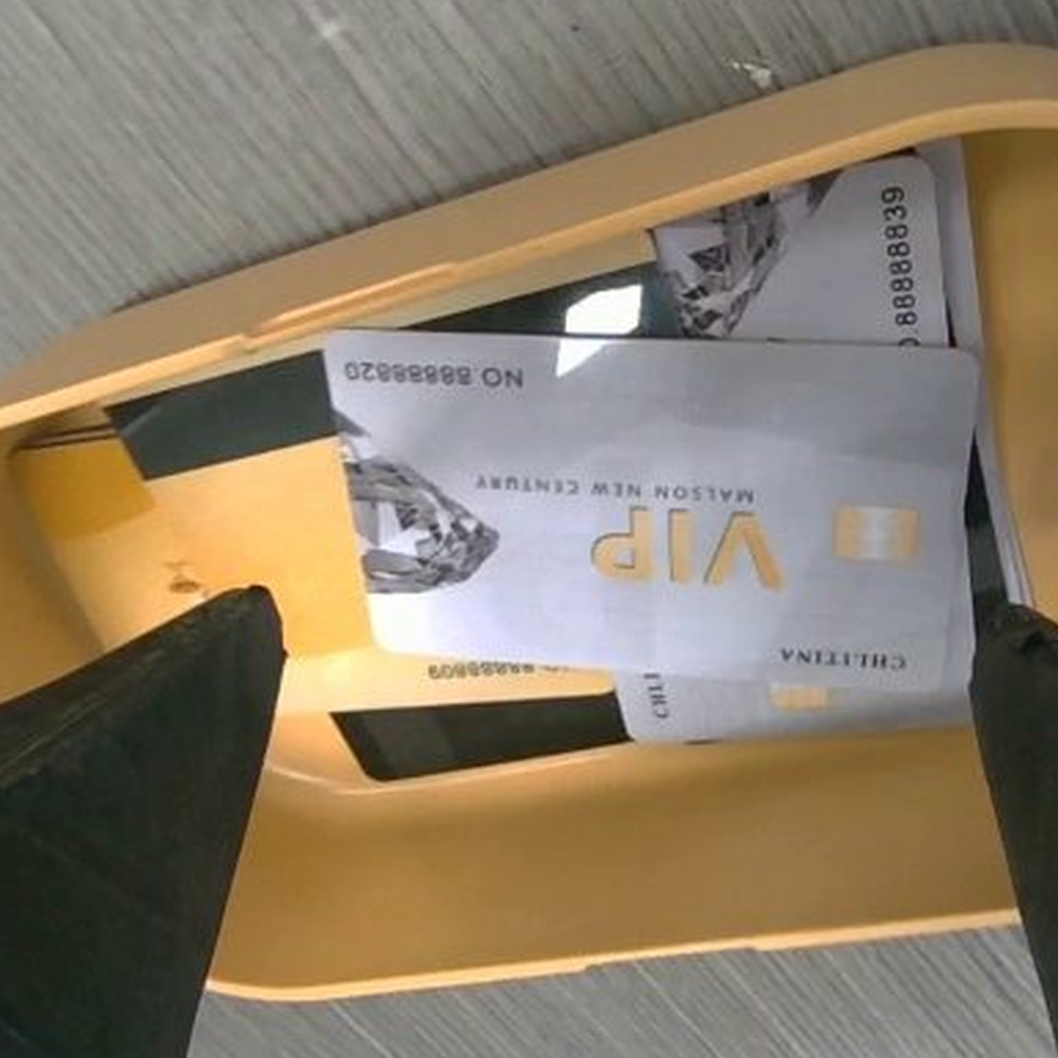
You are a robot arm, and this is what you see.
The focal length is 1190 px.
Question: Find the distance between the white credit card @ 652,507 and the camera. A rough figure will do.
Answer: 16 cm.

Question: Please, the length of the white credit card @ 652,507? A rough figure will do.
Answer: 8 cm.

